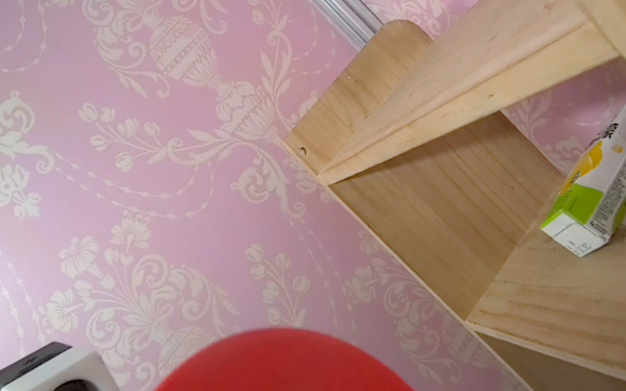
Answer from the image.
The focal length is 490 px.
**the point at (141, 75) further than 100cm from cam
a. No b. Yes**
a

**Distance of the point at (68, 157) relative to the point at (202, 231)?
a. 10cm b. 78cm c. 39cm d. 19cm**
d

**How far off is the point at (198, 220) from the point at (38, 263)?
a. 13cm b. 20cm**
b

